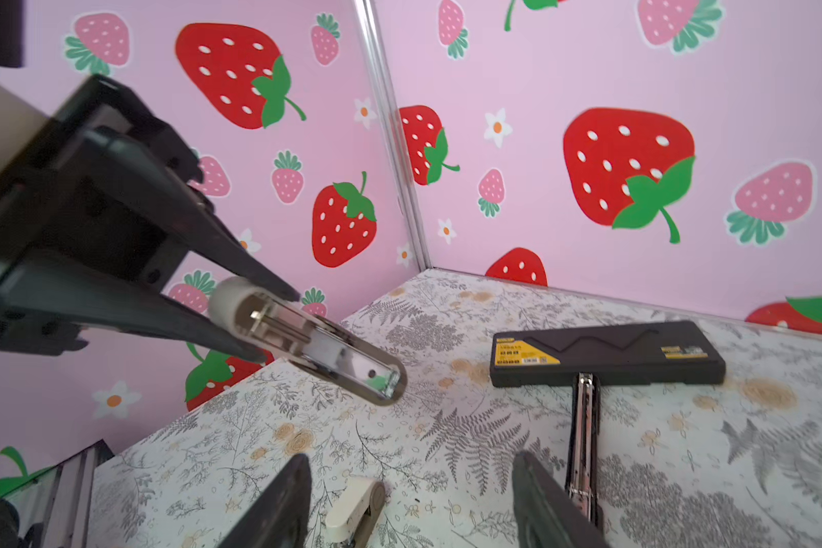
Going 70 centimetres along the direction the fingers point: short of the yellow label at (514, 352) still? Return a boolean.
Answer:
False
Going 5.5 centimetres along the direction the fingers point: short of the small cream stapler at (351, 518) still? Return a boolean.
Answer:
True
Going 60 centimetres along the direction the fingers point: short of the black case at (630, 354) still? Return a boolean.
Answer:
False
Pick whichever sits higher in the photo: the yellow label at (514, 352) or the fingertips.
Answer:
The yellow label at (514, 352) is higher in the photo.
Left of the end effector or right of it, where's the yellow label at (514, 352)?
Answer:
I'm going with right.
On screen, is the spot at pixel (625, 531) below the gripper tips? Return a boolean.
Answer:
True.
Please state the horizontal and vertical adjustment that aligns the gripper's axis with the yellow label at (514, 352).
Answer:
To line the gripper up with the yellow label at (514, 352) in its own frame, it should move 14.3 centimetres right and 20.6 centimetres down.
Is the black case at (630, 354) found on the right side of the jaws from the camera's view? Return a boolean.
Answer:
True
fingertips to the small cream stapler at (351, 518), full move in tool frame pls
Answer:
It's 5.1 centimetres left, 22.7 centimetres down and 11.9 centimetres forward in the gripper's frame.
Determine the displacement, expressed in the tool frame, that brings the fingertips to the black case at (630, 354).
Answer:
The hand-frame displacement from the fingertips to the black case at (630, 354) is 26.3 centimetres right, 17.3 centimetres down and 26.1 centimetres forward.
